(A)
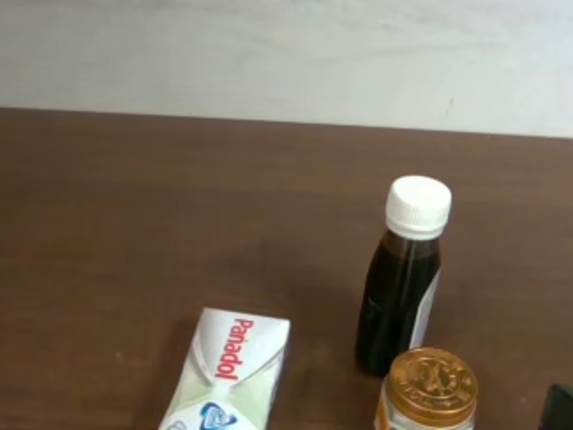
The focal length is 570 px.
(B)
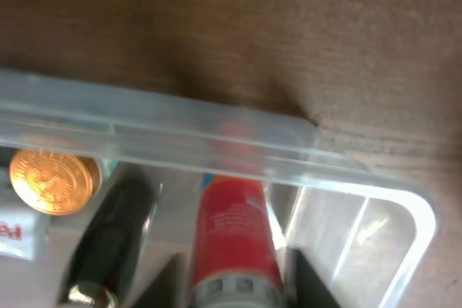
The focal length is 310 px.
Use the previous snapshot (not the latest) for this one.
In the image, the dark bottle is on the right.
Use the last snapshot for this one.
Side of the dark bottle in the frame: left.
